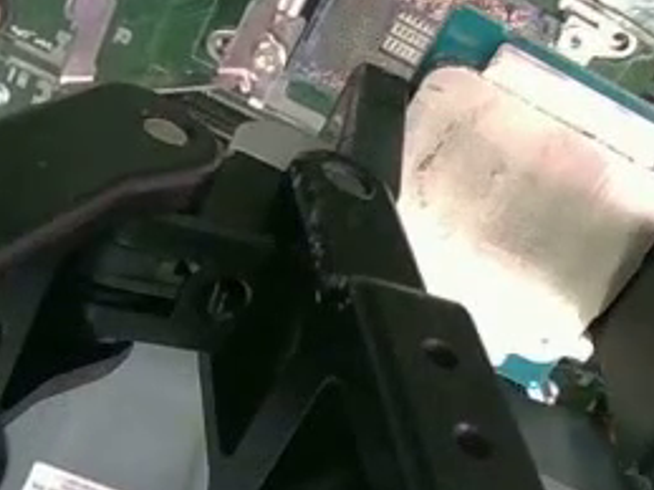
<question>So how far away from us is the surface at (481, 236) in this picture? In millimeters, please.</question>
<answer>Its depth is about 150 mm.</answer>
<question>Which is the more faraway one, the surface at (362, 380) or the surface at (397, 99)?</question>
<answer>The surface at (397, 99) is the more distant one.</answer>
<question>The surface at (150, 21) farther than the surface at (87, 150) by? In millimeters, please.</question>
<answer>I'd say 182 mm.</answer>
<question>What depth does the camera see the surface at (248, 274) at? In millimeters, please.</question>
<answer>That's 110 mm.</answer>
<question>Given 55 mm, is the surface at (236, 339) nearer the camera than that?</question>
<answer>nope</answer>
